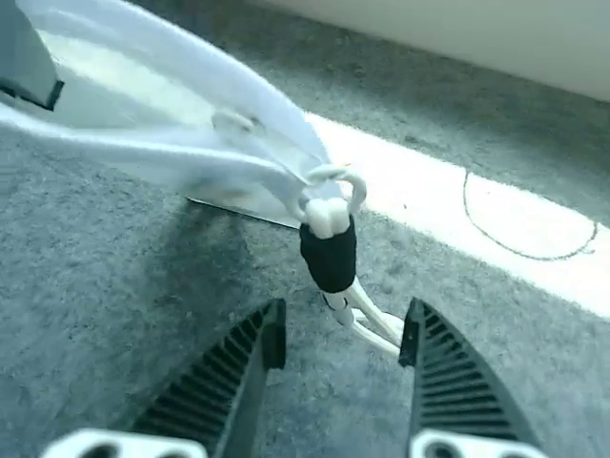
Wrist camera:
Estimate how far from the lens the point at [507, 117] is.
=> approx. 14.8 inches
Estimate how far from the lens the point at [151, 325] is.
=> approx. 10.0 inches
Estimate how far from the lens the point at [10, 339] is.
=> approx. 9.8 inches
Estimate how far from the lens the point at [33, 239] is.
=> approx. 11.6 inches
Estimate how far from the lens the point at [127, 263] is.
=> approx. 11.1 inches
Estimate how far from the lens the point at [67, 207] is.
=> approx. 12.3 inches
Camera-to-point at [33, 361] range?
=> approx. 9.5 inches
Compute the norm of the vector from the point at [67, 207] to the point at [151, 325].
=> approx. 4.9 inches
